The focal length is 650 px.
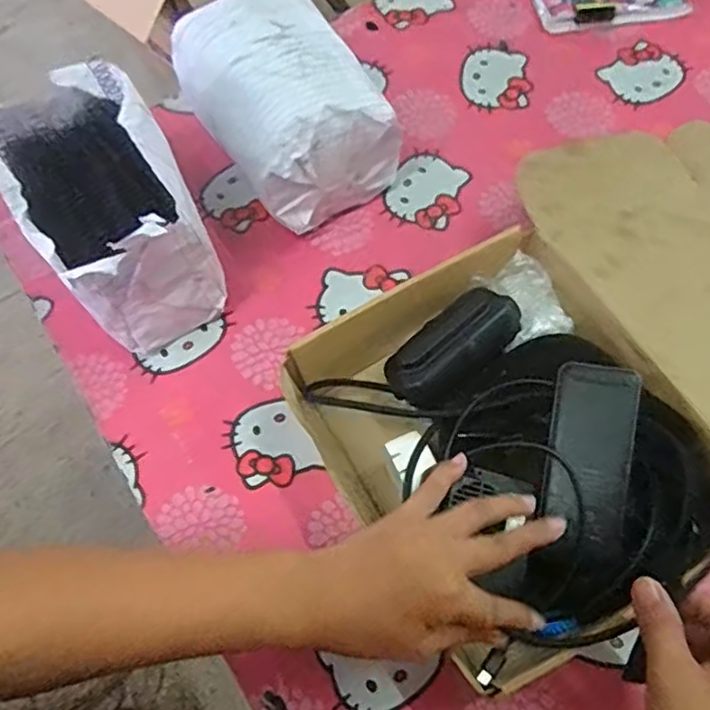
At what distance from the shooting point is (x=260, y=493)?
0.498 m

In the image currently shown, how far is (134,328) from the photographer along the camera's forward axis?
0.545m

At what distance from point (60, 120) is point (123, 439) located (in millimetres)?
262

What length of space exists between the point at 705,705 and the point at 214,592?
0.806 feet

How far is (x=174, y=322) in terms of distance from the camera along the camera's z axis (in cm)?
55.5

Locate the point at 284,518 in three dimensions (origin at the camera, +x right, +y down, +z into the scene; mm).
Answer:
(-52, 124, 483)

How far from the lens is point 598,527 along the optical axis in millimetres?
394

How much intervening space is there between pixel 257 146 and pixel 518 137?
0.837ft

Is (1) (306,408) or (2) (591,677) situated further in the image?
(1) (306,408)

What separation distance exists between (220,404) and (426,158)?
0.306 meters

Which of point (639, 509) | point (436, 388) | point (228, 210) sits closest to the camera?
point (639, 509)

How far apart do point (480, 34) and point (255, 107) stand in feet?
0.994

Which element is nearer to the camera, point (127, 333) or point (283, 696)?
point (283, 696)

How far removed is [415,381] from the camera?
47.4 centimetres

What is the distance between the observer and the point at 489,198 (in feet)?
2.002

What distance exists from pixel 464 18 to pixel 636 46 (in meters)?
0.180

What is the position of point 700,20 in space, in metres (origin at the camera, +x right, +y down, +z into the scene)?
(0.354, -0.335, 0.685)

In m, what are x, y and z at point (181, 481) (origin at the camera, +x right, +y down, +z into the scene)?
(-0.132, 0.100, 0.512)

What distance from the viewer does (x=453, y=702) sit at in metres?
0.402

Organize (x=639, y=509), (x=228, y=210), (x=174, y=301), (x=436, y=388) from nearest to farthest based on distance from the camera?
1. (x=639, y=509)
2. (x=436, y=388)
3. (x=174, y=301)
4. (x=228, y=210)

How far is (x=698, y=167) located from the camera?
0.588 meters

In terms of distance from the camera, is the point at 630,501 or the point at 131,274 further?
the point at 131,274

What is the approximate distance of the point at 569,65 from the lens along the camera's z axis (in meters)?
0.677
